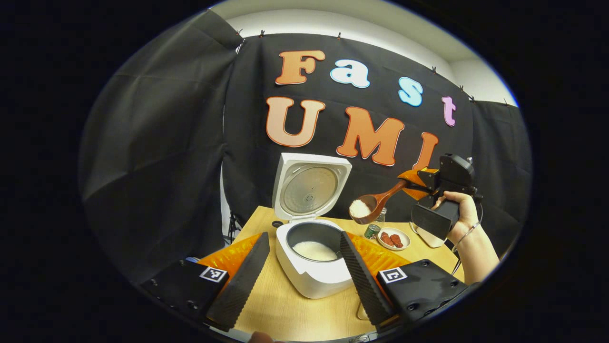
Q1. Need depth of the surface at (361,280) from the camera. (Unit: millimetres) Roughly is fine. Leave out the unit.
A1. 75

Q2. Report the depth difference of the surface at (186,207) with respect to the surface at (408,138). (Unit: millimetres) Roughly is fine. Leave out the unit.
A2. -132

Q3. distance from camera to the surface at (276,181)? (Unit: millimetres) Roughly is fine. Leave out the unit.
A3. 410

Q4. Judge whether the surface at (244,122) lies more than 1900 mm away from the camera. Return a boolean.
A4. False

